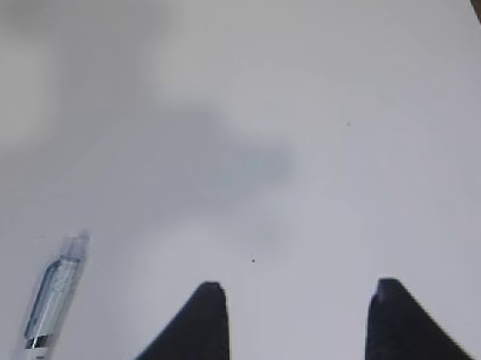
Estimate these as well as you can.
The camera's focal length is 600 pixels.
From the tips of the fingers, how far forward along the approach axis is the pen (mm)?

About 186 mm.

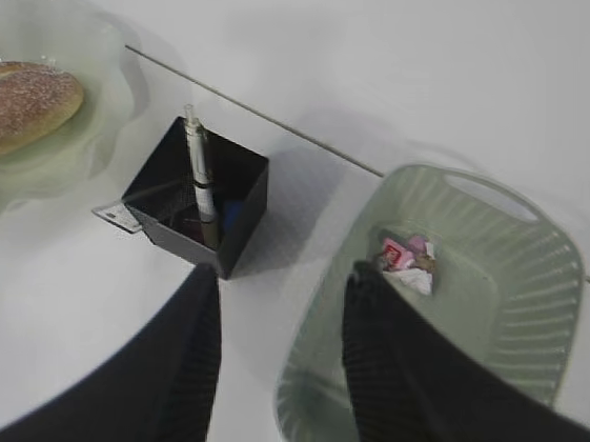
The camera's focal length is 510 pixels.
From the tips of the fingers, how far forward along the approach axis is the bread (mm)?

About 294 mm.

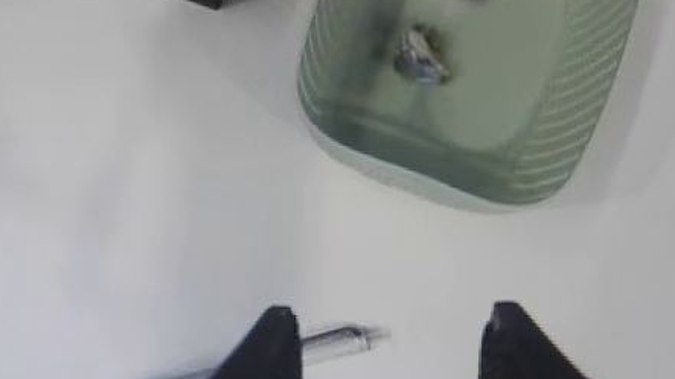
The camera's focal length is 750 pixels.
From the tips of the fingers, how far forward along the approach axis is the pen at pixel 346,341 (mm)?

About 241 mm.

